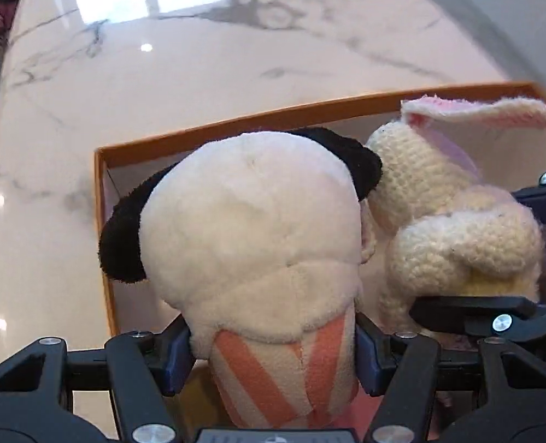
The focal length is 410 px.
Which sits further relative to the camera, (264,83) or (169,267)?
(264,83)

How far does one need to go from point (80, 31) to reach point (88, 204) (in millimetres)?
268

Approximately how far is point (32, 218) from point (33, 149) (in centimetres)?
8.0

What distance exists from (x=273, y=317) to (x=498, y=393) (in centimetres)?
6.0

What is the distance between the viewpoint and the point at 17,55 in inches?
16.09

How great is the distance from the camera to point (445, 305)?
0.452 ft

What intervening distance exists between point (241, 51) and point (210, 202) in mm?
347

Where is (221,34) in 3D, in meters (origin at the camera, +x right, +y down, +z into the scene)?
(-0.057, -0.209, 0.418)

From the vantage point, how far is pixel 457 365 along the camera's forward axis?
0.090m

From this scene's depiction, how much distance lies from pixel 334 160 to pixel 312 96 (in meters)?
0.272

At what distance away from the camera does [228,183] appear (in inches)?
4.19

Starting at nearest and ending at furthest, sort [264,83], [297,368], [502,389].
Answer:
[502,389], [297,368], [264,83]

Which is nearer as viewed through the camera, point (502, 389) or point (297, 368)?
point (502, 389)

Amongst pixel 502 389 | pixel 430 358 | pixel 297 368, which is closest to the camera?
pixel 502 389

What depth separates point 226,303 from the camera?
0.107 metres

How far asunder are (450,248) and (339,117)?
11.9cm

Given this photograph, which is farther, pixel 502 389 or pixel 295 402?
pixel 295 402

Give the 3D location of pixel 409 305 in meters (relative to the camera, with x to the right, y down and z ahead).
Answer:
(0.055, 0.034, 0.156)

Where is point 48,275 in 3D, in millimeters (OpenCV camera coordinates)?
(-173, 41, 277)

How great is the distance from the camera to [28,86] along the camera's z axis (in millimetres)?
378

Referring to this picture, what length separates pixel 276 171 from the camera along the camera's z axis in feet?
0.354

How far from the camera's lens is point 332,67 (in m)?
0.394

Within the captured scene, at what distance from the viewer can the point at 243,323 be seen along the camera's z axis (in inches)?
4.20
